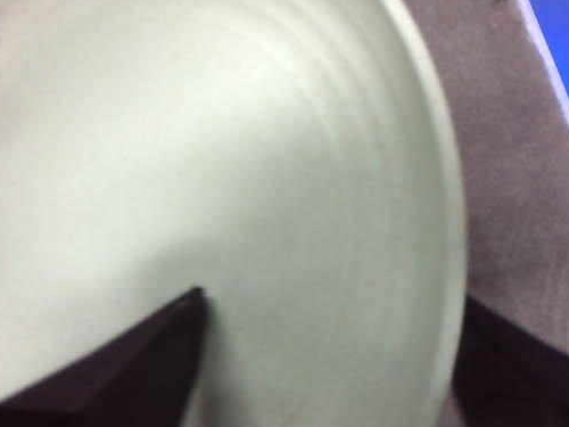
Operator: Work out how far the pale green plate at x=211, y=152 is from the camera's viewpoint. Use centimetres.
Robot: 13.8 centimetres
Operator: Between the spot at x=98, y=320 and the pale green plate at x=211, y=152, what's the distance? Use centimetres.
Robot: 5.2 centimetres
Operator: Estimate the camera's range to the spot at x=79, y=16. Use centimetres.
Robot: 15.1 centimetres
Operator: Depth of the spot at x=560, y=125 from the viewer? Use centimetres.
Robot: 27.4 centimetres
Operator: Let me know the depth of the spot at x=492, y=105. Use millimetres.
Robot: 294 millimetres
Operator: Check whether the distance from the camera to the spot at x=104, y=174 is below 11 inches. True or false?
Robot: true
